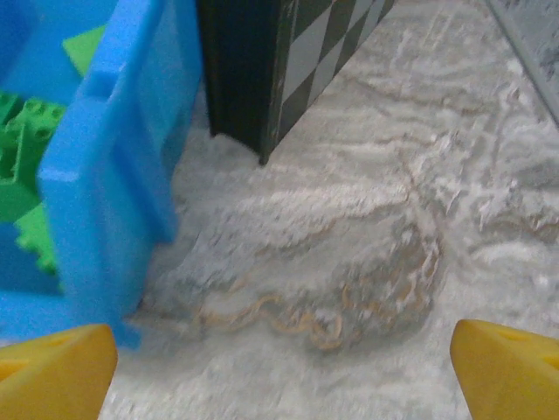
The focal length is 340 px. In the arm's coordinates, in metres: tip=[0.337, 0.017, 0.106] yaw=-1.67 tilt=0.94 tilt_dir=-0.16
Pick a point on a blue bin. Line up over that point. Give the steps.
Blue bin: at (115, 122)
Going straight down, the gripper lands at: (268, 364)
Error right in the image ≈ -0.049 m
Error up in the image ≈ 0.055 m
Image right, in the arm's axes = (cos(yaw), sin(yaw)) = (cos(-1.67), sin(-1.67)) = (-0.099, -0.995)
Image up, in the arm's axes = (-sin(yaw), cos(yaw)) = (0.995, -0.099)
Move = error right · image right + error up · image up = -0.049 · (-0.099, -0.995) + 0.055 · (0.995, -0.099) = (0.060, 0.043) m
New position = tip + move = (0.337, 0.017) + (0.060, 0.043) = (0.397, 0.060) m
Length of the move = √(0.060² + 0.043²) = 0.074 m
Lined up before moving (within 0.02 m)? 0.074 ≥ 0.02, so no
